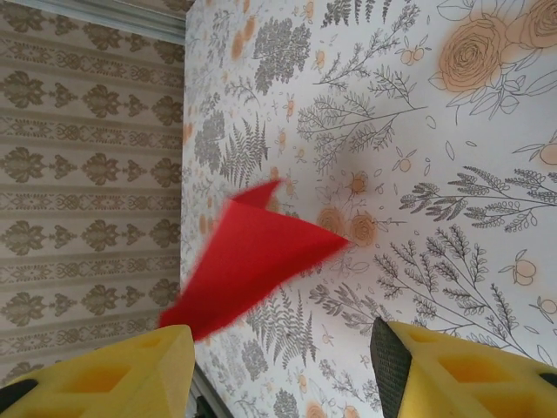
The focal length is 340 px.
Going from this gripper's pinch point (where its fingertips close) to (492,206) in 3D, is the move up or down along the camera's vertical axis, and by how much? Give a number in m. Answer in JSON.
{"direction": "up", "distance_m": 0.037}

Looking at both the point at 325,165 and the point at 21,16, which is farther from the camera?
the point at 21,16

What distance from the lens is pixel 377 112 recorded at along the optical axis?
0.265 m

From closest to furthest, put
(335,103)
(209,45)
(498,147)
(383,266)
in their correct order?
(498,147), (383,266), (335,103), (209,45)

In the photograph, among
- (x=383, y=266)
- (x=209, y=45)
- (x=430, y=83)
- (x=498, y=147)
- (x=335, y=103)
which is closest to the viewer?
(x=498, y=147)

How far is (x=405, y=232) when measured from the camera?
24.4 centimetres

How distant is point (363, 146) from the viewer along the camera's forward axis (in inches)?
10.96

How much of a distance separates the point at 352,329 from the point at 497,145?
0.597ft

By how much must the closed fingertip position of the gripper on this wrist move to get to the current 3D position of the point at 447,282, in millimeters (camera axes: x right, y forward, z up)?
(105, 122, -12)

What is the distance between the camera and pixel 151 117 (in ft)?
2.506

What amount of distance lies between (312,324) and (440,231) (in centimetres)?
17.3

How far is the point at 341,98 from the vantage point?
30.1 cm

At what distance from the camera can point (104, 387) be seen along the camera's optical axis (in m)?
0.070

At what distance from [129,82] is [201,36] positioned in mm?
214

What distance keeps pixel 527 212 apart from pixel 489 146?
4.2cm

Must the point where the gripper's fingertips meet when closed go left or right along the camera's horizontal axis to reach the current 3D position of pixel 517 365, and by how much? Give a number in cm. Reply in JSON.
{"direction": "right", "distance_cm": 4.4}

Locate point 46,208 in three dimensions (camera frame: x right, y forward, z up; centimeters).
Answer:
(-47.0, 67.3, 0.0)

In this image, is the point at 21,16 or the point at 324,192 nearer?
the point at 324,192

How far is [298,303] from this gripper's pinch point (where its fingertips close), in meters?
0.274

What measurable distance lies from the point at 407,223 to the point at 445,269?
0.133ft

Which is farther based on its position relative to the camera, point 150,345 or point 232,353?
point 232,353

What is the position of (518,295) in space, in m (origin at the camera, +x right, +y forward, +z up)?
(0.128, 0.181, -0.047)

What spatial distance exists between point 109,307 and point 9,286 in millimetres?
187

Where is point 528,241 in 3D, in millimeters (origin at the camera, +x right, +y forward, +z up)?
(130, 177, -17)

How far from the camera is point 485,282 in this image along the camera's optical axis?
7.70 inches

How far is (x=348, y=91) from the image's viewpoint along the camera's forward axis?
0.293m

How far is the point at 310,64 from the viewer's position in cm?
34.1
